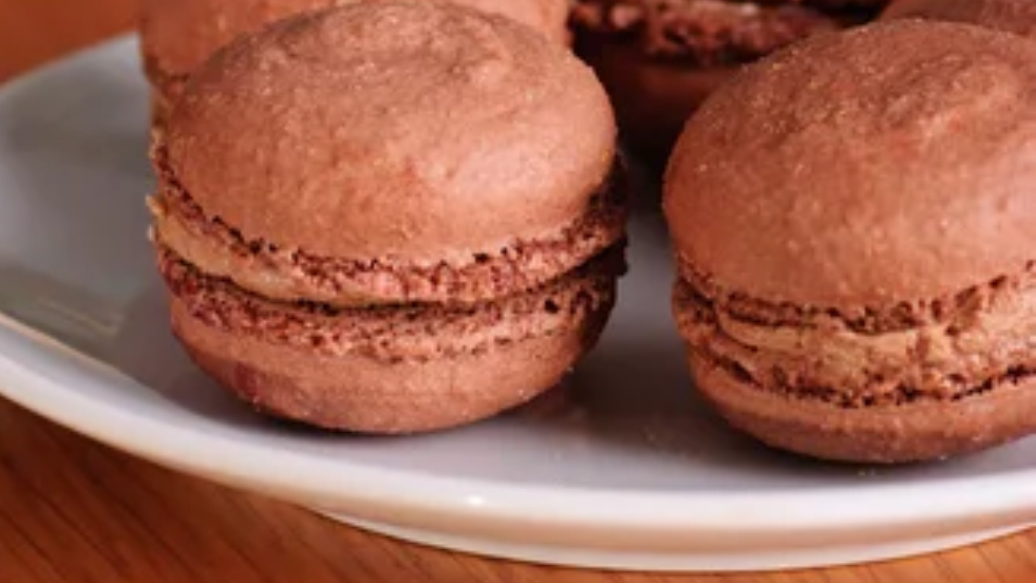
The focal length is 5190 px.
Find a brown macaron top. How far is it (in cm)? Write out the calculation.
Pixel: (391, 134)
Endpoints: (166, 134), (613, 134)
Size in the image = 613 − 166 = 447 px
Actual size ≈ 4.2 cm
Distance from the camera = focal length × actual size ÷ size in the image = 5190 × 4.2 ÷ 447 = 48.8 cm
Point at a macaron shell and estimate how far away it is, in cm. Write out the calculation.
Pixel: (378, 270)
Endpoints: (156, 239), (619, 239)
Size in the image = 619 − 156 = 463 px
Actual size ≈ 4.3 cm
Distance from the camera = focal length × actual size ÷ size in the image = 5190 × 4.3 ÷ 463 = 48.2 cm
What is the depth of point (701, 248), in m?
0.482
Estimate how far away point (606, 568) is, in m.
0.490
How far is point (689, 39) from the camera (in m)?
0.541
